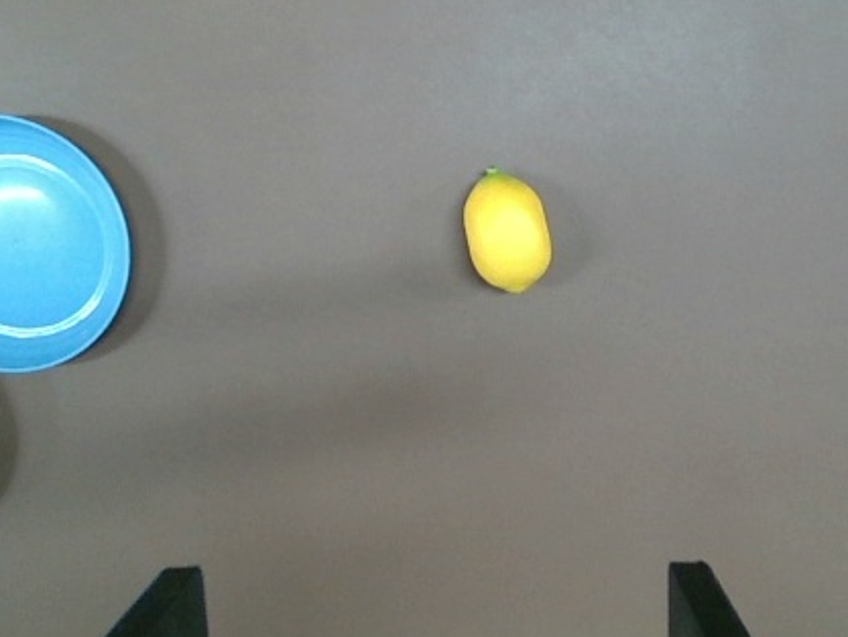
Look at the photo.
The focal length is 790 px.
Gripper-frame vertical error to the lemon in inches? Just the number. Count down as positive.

-2.2

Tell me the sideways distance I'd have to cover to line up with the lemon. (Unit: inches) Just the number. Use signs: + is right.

1.0

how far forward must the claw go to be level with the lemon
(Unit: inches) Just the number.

15.8

